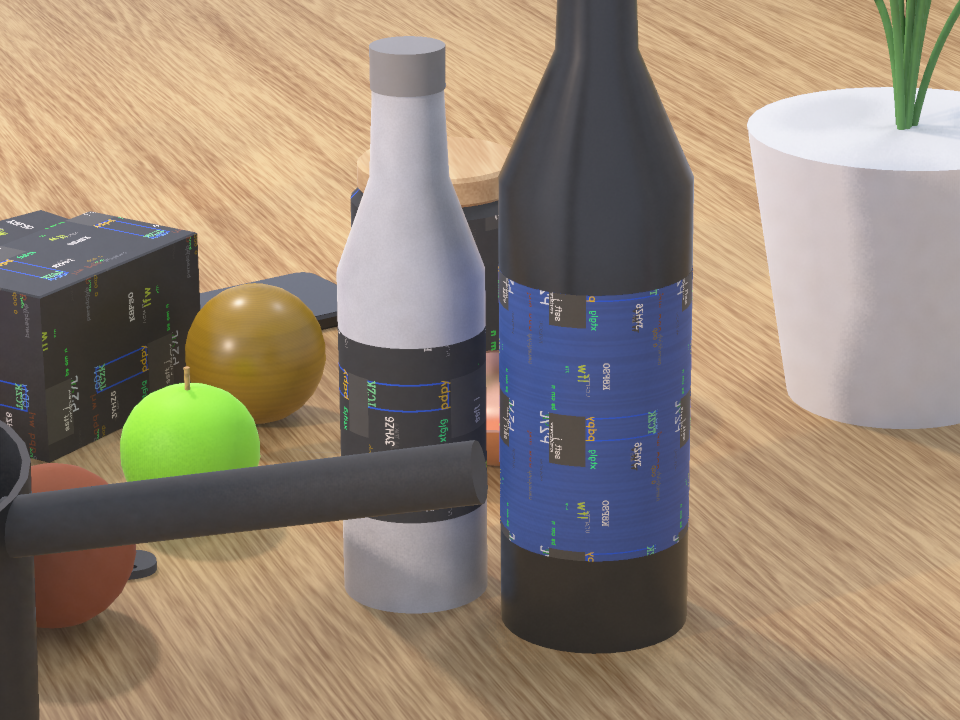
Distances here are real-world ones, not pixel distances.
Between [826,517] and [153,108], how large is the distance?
0.787 m

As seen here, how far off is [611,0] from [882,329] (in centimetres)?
32.6

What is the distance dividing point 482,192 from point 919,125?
0.215 meters

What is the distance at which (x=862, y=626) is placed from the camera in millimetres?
1228

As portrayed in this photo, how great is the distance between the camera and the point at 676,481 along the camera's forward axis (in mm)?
1199

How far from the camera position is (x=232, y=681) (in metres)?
1.185

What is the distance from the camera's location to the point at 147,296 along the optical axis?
56.74 inches

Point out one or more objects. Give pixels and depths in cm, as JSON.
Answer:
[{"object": "ball", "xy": [258, 349], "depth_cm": 140.9}, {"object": "bottle", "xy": [412, 337], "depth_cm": 120.3}]

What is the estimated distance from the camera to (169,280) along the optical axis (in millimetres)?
1453

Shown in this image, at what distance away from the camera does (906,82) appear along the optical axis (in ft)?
4.680

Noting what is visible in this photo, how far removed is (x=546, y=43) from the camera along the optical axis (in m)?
2.148

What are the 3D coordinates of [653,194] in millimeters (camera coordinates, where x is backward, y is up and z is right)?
(-1149, 63, 66)

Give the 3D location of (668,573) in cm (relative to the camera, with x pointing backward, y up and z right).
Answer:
(-120.9, -8.5, 7.5)

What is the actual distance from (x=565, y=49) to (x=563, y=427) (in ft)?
0.479

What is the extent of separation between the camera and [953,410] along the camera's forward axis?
1435mm

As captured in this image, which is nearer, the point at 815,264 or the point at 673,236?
the point at 673,236

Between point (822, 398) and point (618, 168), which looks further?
point (822, 398)

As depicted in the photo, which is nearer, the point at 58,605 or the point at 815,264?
the point at 58,605
